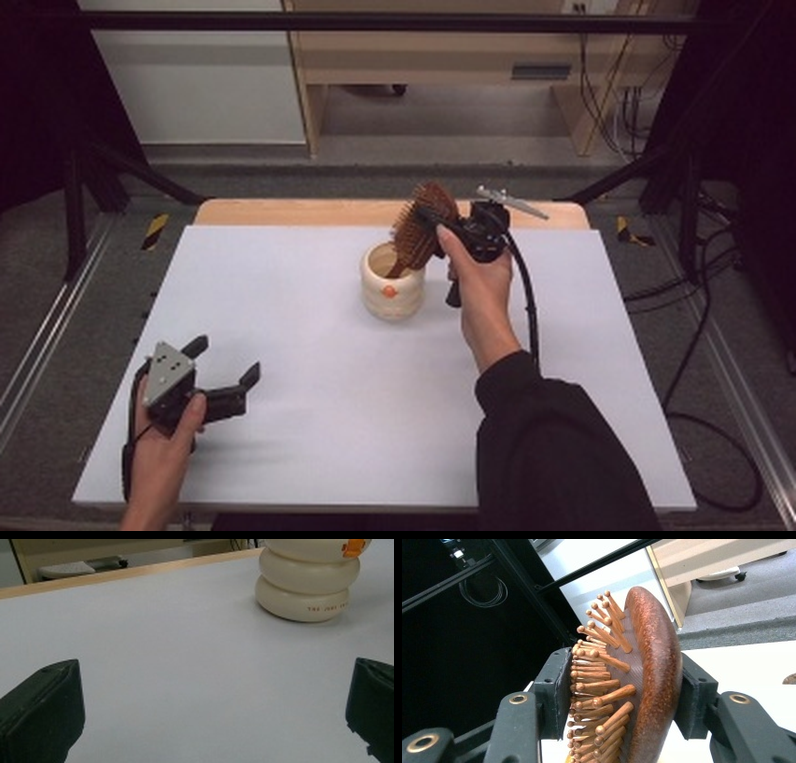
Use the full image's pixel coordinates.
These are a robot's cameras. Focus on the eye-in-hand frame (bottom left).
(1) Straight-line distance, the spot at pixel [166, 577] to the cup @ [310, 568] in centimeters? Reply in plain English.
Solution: The segment joining the spot at pixel [166, 577] and the cup @ [310, 568] has a length of 20.6 cm.
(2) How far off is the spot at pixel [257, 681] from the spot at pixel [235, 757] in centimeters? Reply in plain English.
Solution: A string stretched from the spot at pixel [235, 757] to the spot at pixel [257, 681] would measure 7.5 cm.
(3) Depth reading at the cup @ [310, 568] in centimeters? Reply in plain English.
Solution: From the viewpoint of this photo, the cup @ [310, 568] is 27.7 cm away.
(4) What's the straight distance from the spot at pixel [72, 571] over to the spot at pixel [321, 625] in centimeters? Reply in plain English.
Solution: A string stretched from the spot at pixel [72, 571] to the spot at pixel [321, 625] would measure 176.0 cm.
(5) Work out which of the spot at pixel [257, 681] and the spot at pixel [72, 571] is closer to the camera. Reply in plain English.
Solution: Of the spot at pixel [257, 681] and the spot at pixel [72, 571], the one in front from the camera's view is the spot at pixel [257, 681].
